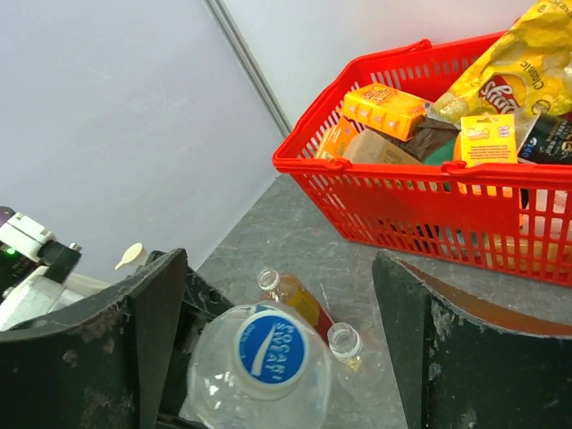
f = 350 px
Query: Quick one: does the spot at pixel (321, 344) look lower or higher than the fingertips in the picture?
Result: lower
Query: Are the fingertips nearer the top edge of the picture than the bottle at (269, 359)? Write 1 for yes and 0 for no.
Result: 1
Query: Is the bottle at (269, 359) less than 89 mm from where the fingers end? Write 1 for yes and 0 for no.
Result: 1
